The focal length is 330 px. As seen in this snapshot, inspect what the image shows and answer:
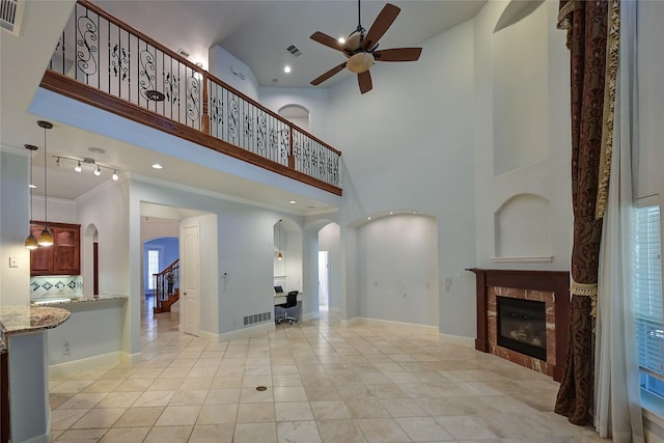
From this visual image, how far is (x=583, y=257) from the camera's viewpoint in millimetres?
3219

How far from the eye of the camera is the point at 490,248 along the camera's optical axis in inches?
227

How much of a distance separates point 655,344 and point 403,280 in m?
5.07

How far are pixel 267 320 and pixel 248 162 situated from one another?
3.80 metres

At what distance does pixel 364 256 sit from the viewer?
27.5 ft

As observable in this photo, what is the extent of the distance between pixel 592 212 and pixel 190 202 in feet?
19.5

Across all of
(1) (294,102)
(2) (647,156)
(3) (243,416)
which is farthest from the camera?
(1) (294,102)

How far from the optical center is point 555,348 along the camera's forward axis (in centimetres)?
452

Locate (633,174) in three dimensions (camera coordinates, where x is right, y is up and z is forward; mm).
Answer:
(2681, 415, 2914)

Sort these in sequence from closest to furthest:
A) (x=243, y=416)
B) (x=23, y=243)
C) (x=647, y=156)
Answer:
1. (x=647, y=156)
2. (x=243, y=416)
3. (x=23, y=243)

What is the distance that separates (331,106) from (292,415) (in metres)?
7.36

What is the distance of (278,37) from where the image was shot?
22.8 ft

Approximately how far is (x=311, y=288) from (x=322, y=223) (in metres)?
1.87

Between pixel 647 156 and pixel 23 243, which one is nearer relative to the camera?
pixel 647 156

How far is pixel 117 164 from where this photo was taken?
4668mm

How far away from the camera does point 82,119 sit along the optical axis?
3.42 meters

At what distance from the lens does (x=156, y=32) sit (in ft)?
20.8

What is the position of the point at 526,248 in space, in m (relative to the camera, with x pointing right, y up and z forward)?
(3.08, -0.43, 5.18)

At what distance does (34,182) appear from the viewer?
5887 mm

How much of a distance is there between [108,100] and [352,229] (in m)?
5.75

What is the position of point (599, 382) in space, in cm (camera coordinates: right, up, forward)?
(251, -151, 307)

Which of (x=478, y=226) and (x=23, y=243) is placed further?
(x=478, y=226)

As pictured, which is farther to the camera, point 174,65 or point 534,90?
point 174,65
